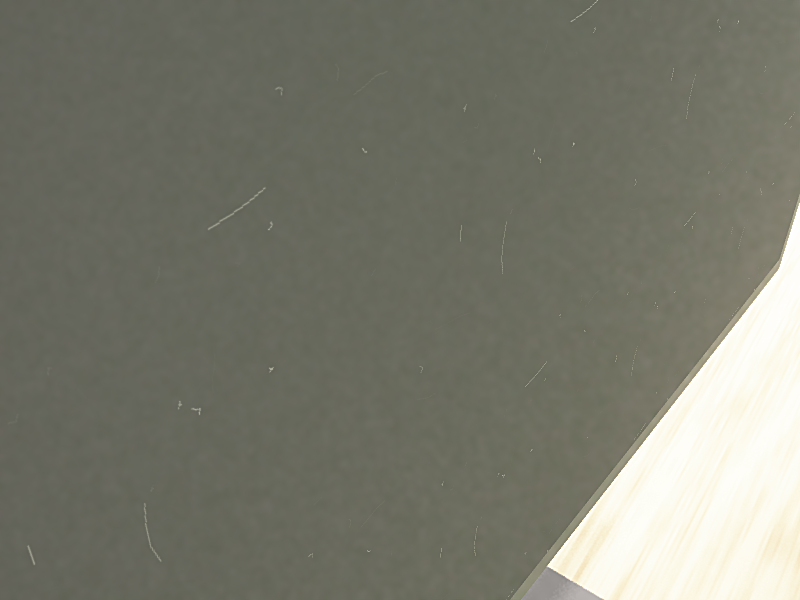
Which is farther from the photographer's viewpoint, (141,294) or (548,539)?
(548,539)

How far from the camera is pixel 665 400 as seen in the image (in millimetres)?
384

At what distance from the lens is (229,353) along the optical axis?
5.43 inches

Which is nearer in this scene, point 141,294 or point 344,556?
point 141,294

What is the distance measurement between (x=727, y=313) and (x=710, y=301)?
4.2 centimetres

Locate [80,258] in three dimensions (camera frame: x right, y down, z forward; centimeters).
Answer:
(-3.7, -0.5, 10.9)

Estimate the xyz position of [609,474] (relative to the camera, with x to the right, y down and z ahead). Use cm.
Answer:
(7.9, 6.6, 35.6)

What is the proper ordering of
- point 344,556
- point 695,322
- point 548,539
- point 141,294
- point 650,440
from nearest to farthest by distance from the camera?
point 141,294 < point 344,556 < point 548,539 < point 695,322 < point 650,440

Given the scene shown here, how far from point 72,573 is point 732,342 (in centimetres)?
52.3

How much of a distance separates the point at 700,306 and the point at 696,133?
10.8cm

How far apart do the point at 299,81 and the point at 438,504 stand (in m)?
0.129

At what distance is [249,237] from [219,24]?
1.22 inches

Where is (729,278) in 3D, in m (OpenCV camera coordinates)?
(0.137, -0.009, 0.394)

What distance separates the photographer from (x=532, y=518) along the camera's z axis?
295mm

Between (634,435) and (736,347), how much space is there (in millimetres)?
250

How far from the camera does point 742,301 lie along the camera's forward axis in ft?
1.427

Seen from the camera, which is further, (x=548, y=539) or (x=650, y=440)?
(x=650, y=440)

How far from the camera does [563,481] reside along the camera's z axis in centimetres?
30.7

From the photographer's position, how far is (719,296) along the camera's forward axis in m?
0.391

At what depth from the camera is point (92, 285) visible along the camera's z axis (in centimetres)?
11.2

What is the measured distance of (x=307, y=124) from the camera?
132mm

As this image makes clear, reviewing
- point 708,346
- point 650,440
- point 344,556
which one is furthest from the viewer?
point 650,440

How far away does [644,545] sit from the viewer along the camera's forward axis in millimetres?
461
